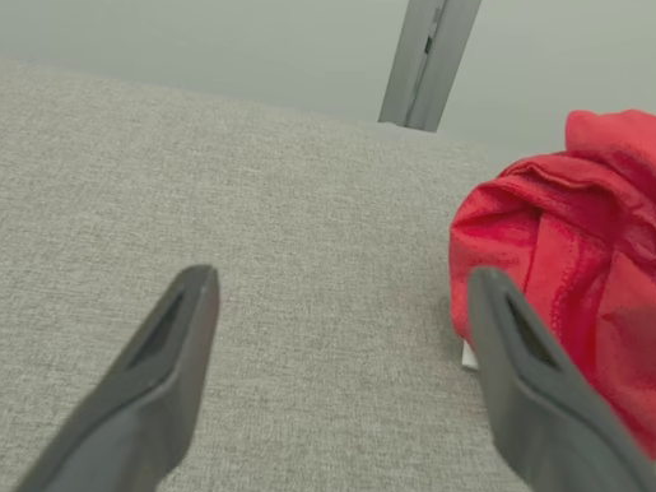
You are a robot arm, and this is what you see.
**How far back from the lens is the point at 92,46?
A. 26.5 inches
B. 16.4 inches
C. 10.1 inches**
A.

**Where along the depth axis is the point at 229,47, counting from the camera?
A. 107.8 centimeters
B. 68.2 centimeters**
B.

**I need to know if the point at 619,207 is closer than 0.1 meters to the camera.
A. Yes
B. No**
B.

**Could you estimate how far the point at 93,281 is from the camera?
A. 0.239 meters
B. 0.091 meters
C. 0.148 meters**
A.

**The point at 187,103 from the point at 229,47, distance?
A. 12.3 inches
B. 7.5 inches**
A.

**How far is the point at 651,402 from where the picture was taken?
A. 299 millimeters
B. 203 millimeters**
B.

